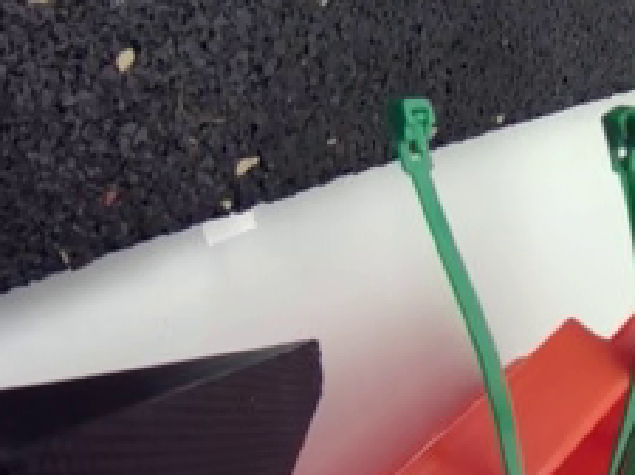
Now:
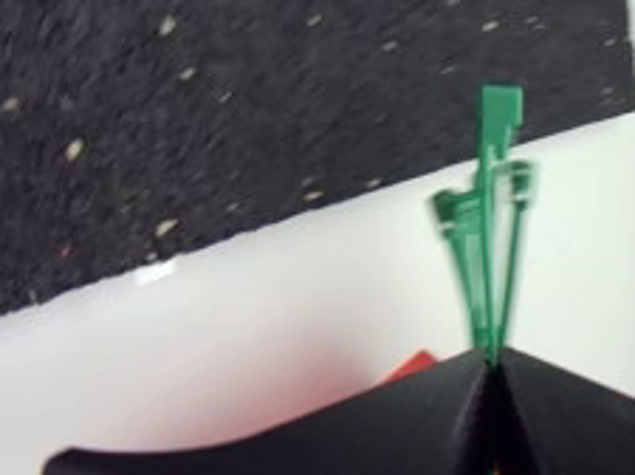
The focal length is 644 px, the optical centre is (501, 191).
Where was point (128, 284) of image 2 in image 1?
[194, 242]
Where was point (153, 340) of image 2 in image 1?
[228, 316]
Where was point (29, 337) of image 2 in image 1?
[62, 314]
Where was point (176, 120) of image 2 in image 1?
[262, 26]
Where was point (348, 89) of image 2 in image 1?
[471, 3]
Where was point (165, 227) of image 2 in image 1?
[245, 166]
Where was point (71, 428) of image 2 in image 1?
hidden
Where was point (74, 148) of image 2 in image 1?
[126, 58]
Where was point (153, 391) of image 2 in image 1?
hidden
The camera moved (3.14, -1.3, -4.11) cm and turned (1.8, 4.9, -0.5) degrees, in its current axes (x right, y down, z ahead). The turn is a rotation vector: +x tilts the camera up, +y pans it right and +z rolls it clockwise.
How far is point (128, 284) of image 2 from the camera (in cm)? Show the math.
Same point in image 1: (194, 242)
Lens distortion: too large to triangulate
Depth: about 17.5 cm
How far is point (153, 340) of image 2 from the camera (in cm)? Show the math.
Same point in image 1: (228, 316)
Lens distortion: too large to triangulate
Depth: about 18.2 cm
